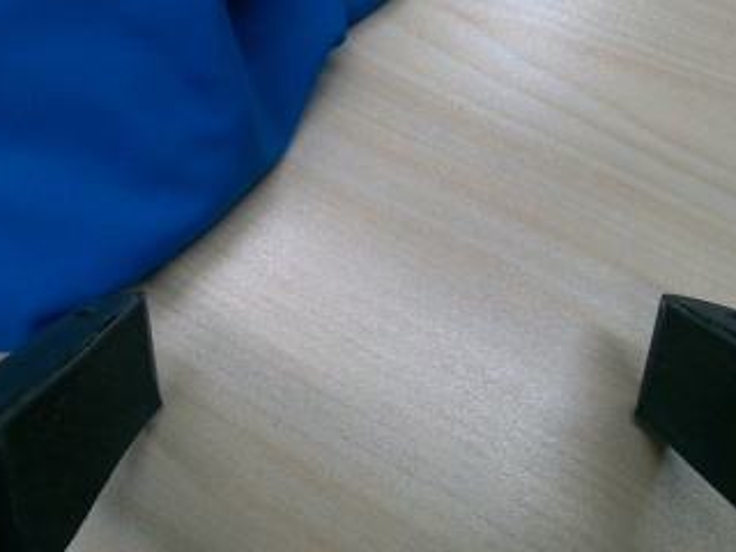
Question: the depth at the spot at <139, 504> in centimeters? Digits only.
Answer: 8.9

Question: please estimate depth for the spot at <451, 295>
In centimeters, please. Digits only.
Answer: 10.6

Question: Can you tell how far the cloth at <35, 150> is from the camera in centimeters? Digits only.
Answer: 9.3

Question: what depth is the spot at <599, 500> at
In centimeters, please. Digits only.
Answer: 9.3

